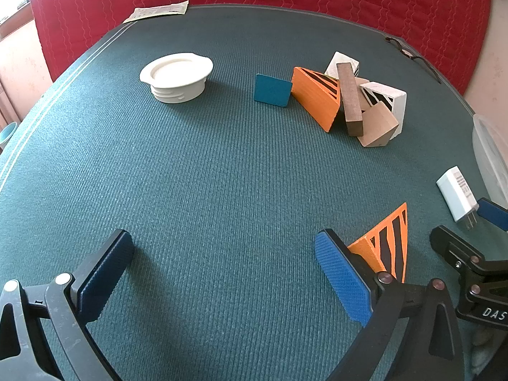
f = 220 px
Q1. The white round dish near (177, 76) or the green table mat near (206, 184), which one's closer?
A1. the green table mat

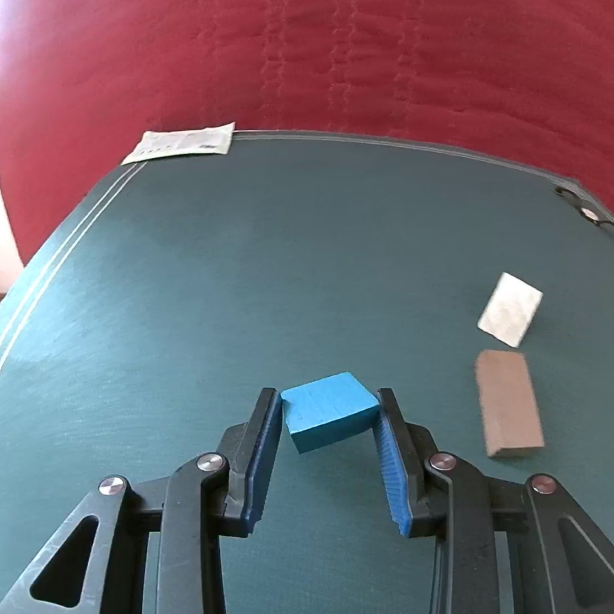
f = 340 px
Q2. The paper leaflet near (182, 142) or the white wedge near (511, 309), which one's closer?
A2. the white wedge

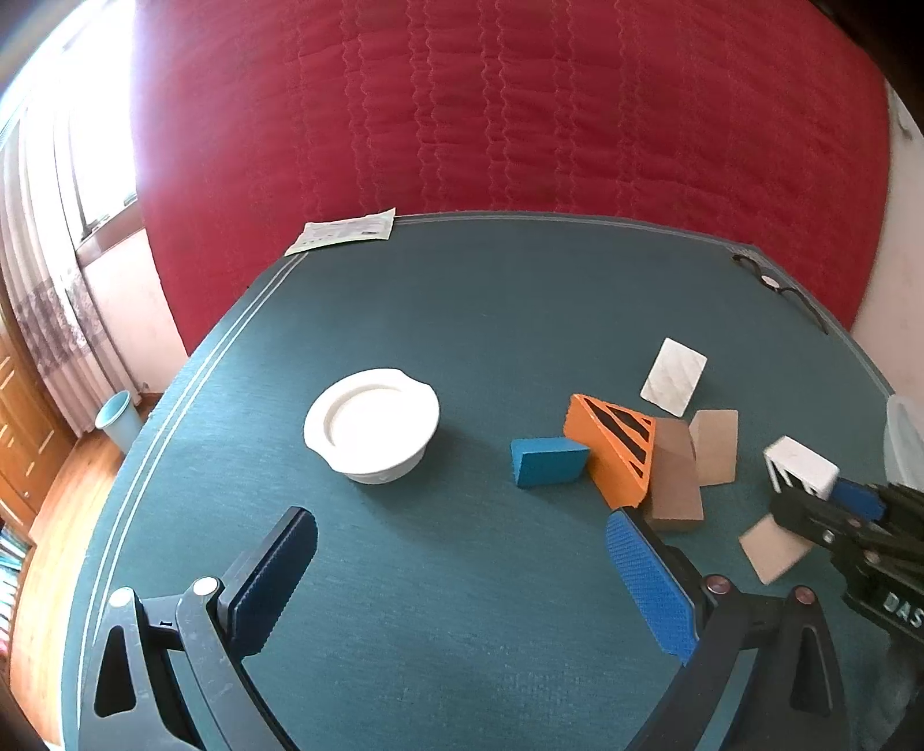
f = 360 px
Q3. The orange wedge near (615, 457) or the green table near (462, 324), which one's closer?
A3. the orange wedge

